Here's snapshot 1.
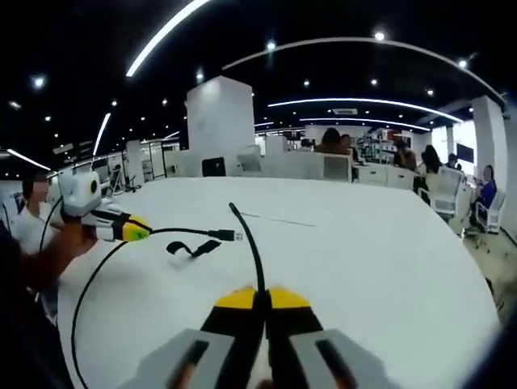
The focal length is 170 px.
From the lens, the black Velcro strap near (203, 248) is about 33 cm away.
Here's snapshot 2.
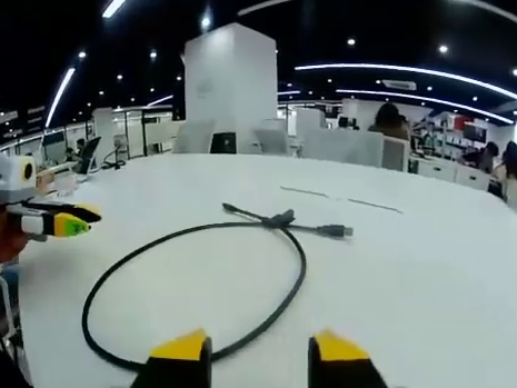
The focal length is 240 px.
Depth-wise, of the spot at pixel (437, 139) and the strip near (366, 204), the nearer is the strip near (366, 204).
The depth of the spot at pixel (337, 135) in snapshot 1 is 181 cm.
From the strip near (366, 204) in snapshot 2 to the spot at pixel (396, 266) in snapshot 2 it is 25 cm.
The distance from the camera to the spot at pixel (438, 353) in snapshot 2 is 11 cm.
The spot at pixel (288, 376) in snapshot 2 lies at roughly 12 cm from the camera.
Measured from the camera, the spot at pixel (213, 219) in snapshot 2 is 39 cm away.
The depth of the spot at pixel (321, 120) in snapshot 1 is 554 cm.
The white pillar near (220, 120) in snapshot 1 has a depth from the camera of 268 cm.
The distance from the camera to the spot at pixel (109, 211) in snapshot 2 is 46 cm.
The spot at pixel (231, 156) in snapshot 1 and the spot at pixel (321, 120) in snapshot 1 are 445 cm apart.
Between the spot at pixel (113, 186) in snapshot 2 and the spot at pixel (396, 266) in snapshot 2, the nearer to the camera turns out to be the spot at pixel (396, 266) in snapshot 2.
